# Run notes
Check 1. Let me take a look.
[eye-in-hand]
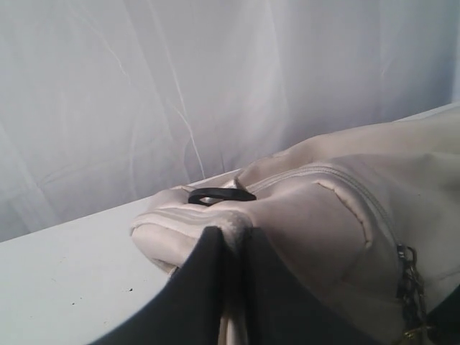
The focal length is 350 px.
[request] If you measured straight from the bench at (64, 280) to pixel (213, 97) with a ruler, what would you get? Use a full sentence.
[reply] The straight-line distance between the bench at (64, 280) and pixel (213, 97) is 439 mm.
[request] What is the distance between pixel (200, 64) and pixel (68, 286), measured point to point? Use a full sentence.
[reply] Taking depth into account, pixel (200, 64) and pixel (68, 286) are 457 mm apart.
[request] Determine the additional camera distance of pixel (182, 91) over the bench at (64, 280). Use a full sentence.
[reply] The depth offset of pixel (182, 91) relative to the bench at (64, 280) is 183 mm.
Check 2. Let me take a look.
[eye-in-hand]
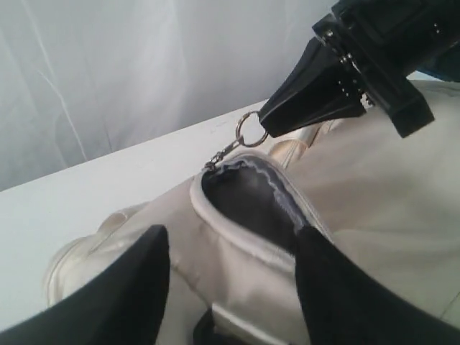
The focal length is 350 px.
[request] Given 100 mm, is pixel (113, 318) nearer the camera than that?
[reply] yes
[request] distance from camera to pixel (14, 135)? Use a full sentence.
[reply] From the lens, pixel (14, 135) is about 603 mm away.
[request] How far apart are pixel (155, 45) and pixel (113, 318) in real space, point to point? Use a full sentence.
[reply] The straight-line distance between pixel (155, 45) and pixel (113, 318) is 633 mm.
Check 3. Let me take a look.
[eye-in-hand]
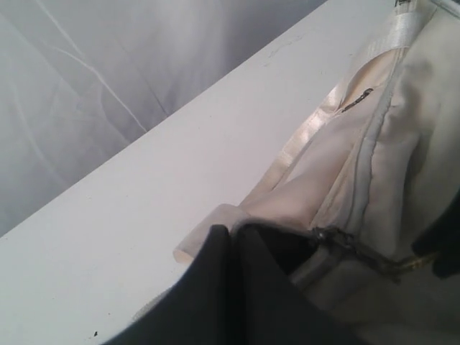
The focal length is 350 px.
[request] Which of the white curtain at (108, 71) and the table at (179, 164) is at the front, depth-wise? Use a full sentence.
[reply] For the white curtain at (108, 71) versus the table at (179, 164), closer to the camera is the table.
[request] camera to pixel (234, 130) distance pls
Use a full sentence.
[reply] In this image, the depth of pixel (234, 130) is roughly 506 mm.
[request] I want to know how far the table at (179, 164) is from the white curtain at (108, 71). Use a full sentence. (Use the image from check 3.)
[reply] The actual distance between the table at (179, 164) and the white curtain at (108, 71) is close to 210 mm.
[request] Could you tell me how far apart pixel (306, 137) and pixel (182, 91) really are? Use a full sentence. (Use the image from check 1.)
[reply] Taking depth into account, pixel (306, 137) and pixel (182, 91) are 319 mm apart.
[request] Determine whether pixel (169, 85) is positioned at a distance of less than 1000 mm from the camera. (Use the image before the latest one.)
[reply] yes
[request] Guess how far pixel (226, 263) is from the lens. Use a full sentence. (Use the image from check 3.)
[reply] The z-distance from the camera to pixel (226, 263) is 93 mm.
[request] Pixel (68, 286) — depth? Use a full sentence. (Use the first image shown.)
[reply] The camera's distance to pixel (68, 286) comes out to 536 mm.
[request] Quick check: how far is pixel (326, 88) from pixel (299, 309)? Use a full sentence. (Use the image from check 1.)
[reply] The Euclidean distance from pixel (326, 88) to pixel (299, 309) measures 771 mm.
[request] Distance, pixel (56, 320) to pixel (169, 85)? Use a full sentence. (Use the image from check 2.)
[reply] Going straight from pixel (56, 320) to pixel (169, 85) covers 673 mm.
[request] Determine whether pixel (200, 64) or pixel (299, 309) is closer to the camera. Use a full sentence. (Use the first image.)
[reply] From the camera's viewpoint, the closer of pixel (200, 64) and pixel (299, 309) is pixel (299, 309).
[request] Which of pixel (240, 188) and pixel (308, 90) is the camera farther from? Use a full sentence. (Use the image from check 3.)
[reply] When pixel (240, 188) and pixel (308, 90) are compared by camera distance, the farther is pixel (308, 90).
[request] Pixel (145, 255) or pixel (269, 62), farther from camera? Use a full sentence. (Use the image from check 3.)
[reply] Between pixel (145, 255) and pixel (269, 62), the one lying at greater depth is pixel (269, 62).
